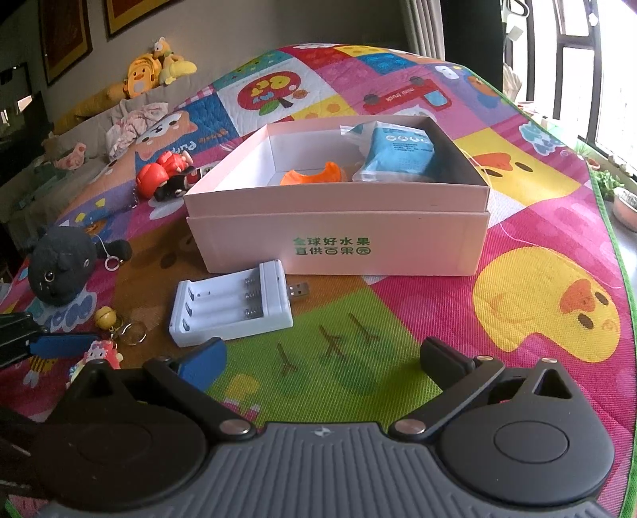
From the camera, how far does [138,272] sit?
23.6 centimetres

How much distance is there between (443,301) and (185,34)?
1748 millimetres

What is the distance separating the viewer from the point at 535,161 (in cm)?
34.8

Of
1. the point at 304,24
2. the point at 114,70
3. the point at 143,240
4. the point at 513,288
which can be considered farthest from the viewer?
the point at 114,70

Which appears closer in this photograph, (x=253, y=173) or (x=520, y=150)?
(x=253, y=173)

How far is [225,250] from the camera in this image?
200 millimetres

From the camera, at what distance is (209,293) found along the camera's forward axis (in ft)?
0.618

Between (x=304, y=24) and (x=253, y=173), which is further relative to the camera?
(x=304, y=24)

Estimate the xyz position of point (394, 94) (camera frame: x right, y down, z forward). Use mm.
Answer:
(128, -310, 451)

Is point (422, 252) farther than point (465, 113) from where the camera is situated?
No

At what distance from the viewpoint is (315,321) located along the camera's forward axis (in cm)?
17.4

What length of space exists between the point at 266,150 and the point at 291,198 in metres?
0.182

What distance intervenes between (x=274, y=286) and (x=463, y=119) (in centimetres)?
45.1

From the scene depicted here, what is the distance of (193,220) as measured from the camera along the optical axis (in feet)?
0.610

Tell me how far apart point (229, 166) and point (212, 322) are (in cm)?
13.9

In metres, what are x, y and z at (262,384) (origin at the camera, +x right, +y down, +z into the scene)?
(-0.031, 0.060, 0.144)

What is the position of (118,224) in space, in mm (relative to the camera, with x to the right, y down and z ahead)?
(-273, -60, 327)

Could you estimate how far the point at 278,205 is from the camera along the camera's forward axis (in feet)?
0.564

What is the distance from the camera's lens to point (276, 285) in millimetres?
178

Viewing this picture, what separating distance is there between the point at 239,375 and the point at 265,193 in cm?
10.5

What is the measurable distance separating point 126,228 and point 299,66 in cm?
46.8

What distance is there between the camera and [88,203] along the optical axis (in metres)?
0.377

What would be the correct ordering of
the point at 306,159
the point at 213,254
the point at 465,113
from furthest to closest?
the point at 465,113 → the point at 306,159 → the point at 213,254
